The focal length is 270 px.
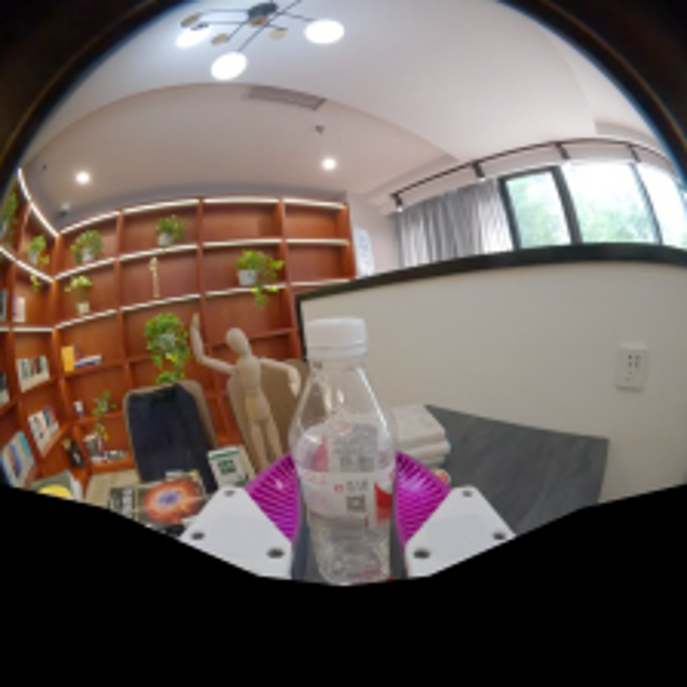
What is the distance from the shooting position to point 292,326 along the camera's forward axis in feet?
8.017

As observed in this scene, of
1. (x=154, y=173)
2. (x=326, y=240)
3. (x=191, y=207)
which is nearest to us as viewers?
(x=154, y=173)

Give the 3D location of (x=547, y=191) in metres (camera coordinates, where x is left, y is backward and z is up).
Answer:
(-1.941, -1.649, 1.444)

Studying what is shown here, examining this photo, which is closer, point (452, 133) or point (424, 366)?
point (424, 366)

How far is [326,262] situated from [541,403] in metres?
2.610

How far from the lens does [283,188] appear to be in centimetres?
233.3

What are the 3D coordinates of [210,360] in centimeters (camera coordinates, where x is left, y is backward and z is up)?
(19.3, -35.1, -2.6)

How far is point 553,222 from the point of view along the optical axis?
1727 mm

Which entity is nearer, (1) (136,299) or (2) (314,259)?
(1) (136,299)

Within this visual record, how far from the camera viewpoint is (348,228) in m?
2.702

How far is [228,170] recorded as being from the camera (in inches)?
69.00

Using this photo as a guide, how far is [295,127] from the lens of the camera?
54.85 inches

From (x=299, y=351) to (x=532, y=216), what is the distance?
2.675 meters

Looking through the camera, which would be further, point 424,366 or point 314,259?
point 314,259

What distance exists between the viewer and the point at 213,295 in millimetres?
2092

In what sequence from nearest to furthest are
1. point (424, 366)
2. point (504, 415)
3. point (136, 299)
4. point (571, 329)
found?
point (571, 329), point (504, 415), point (424, 366), point (136, 299)

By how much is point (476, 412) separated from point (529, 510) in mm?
400

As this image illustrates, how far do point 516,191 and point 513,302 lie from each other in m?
2.449

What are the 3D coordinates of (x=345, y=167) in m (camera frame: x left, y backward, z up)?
(-0.004, -2.111, 1.631)

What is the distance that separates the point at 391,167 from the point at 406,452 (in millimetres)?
2571

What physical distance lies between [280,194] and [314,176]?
38.5cm

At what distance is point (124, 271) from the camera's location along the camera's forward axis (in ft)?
5.473

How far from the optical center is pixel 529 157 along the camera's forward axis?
137.0 centimetres
